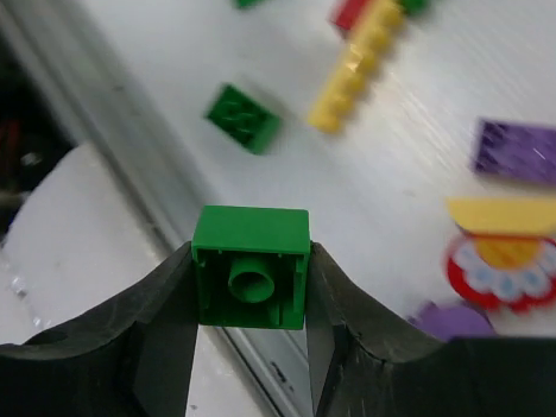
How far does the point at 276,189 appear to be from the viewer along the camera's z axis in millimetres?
341

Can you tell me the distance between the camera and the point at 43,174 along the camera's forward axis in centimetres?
41.8

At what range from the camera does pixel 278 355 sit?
34.6 cm

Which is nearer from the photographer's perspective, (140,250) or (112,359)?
(112,359)

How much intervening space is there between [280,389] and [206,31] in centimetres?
28.1

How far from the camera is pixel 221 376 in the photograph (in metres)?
0.346

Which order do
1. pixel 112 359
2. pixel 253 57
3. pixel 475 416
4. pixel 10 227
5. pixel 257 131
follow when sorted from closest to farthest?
pixel 475 416
pixel 112 359
pixel 257 131
pixel 253 57
pixel 10 227

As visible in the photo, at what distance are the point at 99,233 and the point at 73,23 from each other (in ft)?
0.659

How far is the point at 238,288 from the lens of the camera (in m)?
0.139

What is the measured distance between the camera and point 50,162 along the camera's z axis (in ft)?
1.361

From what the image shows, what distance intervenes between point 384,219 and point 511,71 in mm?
120

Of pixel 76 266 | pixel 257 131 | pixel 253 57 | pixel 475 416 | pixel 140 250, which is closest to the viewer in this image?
pixel 475 416

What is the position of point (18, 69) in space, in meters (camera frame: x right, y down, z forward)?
(-0.247, -0.132, 0.432)

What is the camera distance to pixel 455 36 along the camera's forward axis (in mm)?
296

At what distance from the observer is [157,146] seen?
1.260ft

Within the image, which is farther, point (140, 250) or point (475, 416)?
point (140, 250)

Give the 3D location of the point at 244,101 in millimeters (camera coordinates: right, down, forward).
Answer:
(-24, -76, 331)

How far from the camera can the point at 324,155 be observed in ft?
1.073

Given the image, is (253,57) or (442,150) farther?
(253,57)

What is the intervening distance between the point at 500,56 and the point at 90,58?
0.337 m

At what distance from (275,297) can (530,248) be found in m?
0.172

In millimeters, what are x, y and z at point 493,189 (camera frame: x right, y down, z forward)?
(132, -12, 286)

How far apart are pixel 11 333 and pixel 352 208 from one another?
13.62 inches
